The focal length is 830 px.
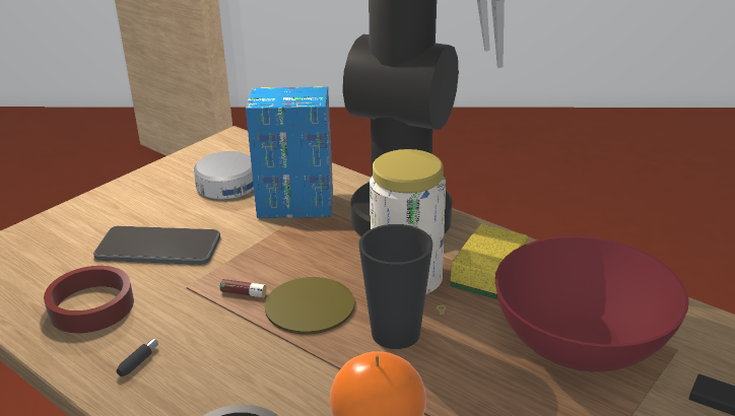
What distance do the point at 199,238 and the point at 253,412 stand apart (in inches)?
12.95

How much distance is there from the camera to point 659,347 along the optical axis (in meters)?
0.746

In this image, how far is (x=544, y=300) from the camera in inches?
34.14

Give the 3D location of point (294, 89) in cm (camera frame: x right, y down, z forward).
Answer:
(-9.0, -14.6, 101.9)

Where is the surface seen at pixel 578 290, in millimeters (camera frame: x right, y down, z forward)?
(222, 87, 875)

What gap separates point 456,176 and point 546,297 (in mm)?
1872

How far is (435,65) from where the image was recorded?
88.1 cm

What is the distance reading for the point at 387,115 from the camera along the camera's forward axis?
0.924 meters

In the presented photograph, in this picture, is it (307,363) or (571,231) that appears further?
(571,231)

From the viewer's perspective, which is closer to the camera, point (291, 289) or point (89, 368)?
point (89, 368)

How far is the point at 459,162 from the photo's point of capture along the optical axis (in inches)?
110.57

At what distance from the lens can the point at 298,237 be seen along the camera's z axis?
1009 mm

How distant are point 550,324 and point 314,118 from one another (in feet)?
1.188

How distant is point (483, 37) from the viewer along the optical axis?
1.300 meters

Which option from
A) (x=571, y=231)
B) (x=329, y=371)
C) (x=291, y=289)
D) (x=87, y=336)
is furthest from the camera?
(x=571, y=231)

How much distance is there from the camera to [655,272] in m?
0.833

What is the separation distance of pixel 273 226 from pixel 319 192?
0.073m

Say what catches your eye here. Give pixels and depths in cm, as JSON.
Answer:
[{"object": "box", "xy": [290, 151], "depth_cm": 100.3}, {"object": "plug", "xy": [136, 357], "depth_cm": 80.7}, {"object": "sponge", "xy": [483, 259], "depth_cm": 90.3}, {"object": "coaster", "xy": [310, 305], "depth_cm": 88.4}]
